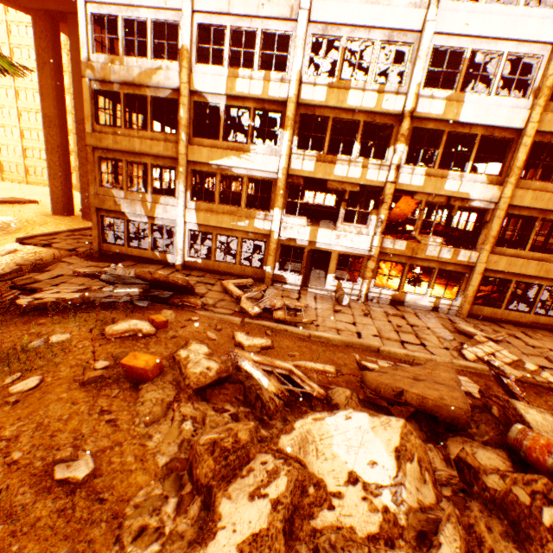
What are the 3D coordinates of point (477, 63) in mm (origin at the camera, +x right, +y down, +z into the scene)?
(9695, -10279, 13344)

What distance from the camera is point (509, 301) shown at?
611 inches

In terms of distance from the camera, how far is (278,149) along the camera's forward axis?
515 inches

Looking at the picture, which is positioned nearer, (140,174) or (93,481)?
(93,481)

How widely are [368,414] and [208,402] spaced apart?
3068 mm

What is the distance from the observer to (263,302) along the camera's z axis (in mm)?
11664

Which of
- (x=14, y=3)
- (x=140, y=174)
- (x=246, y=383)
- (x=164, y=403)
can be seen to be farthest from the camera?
(x=140, y=174)

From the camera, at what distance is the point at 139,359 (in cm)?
570

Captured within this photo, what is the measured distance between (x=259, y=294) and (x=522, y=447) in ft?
33.3

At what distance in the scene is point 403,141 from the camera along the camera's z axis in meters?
12.1

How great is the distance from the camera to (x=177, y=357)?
6.12 meters

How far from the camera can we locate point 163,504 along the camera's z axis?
3.49m

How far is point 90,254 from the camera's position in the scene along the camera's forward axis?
16016mm

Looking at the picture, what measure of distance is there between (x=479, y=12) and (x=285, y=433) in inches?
640

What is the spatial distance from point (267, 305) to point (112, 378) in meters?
6.45

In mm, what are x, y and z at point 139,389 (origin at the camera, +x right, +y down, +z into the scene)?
(-2697, 2221, 5445)

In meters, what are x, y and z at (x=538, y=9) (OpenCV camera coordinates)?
(10.00, -10.17, 10.55)

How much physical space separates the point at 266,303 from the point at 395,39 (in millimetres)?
12076

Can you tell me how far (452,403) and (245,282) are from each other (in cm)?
999

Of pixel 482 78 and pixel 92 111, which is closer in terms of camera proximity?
pixel 92 111

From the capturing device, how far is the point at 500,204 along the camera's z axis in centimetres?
1238

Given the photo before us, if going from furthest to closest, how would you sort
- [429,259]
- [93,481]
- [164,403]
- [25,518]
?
[429,259]
[164,403]
[93,481]
[25,518]

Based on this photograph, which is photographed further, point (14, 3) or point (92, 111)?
point (14, 3)
